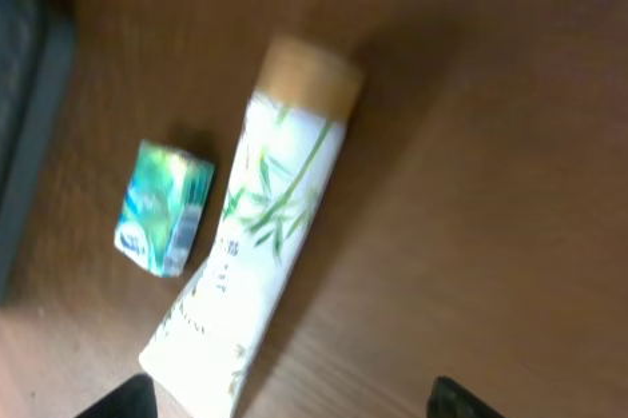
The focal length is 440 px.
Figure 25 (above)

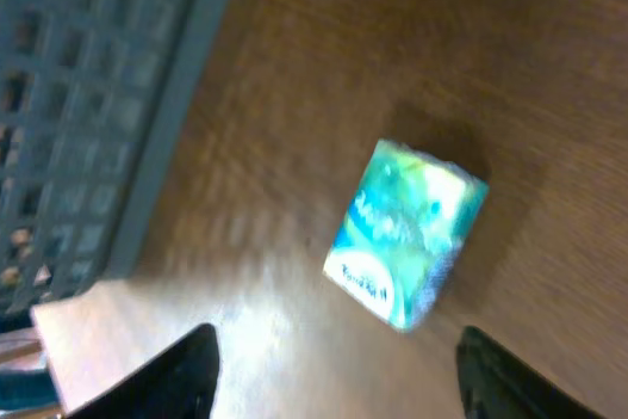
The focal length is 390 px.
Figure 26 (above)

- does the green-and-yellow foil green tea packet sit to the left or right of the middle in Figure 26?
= right
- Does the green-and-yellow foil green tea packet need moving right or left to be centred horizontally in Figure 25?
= right
